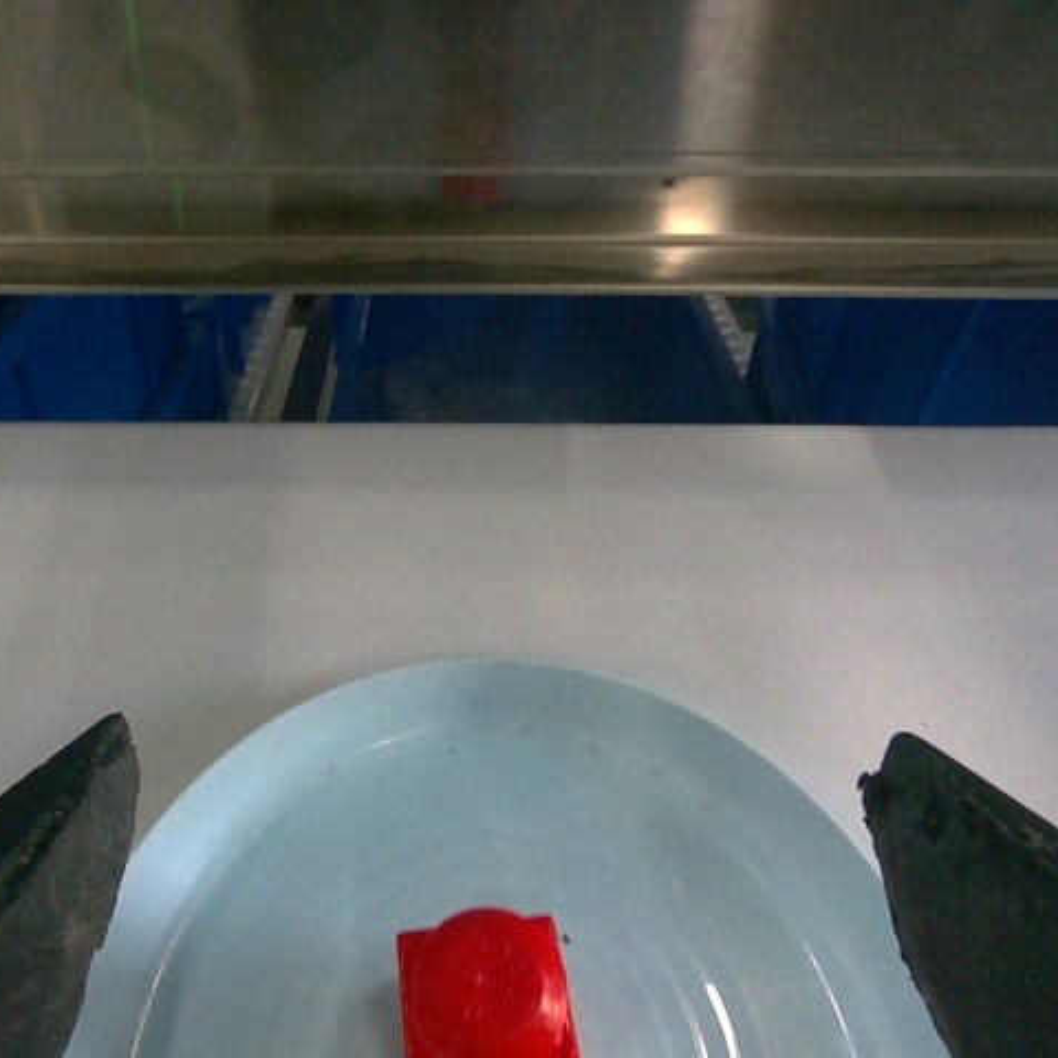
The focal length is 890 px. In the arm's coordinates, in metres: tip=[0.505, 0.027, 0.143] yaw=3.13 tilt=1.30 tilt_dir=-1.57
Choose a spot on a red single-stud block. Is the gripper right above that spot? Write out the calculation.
Red single-stud block: at (490, 999)
Spot straight below the gripper: (487, 954)
Error right in the picture ≈ 0.000 m
Error up in the picture ≈ -0.006 m
Picture right, in the arm's axes = (cos(yaw), sin(yaw)) = (cos(3.13), sin(3.13)) = (-1.000, 0.012)
Picture up, in the arm's axes = (-sin(yaw), cos(yaw)) = (-0.012, -1.000)
Move = error right * picture right + error up * picture up = 0.000 * (-1.000, 0.012) + (-0.006) * (-0.012, -1.000) = (0.000, 0.006) m
Goal = tip + move = (0.505, 0.027) + (0.000, 0.006) = (0.505, 0.033) m
Length of the move = sqrt(0.000^2 + 0.006^2) = 0.006 m
Lined up (within 0.02 m)? 0.006 < 0.02, so yes
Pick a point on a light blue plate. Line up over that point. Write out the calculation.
Light blue plate: at (430, 796)
Spot straight below the gripper: (487, 954)
Error right in the picture ≈ -0.012 m
Error up in the picture ≈ 0.058 m
Picture right, in the arm's axes = (cos(yaw), sin(yaw)) = (cos(3.13), sin(3.13)) = (-1.000, 0.012)
Picture up, in the arm's axes = (-sin(yaw), cos(yaw)) = (-0.012, -1.000)
Move = error right * picture right + error up * picture up = -0.012 * (-1.000, 0.012) + 0.058 * (-0.012, -1.000) = (0.011, -0.058) m
Goal = tip + move = (0.505, 0.027) + (0.011, -0.058) = (0.516, -0.031) m
Length of the move = sqrt(0.011^2 + (-0.058)^2) = 0.059 m
Already lined up (within 0.02 m)? 0.059 >= 0.02, so no
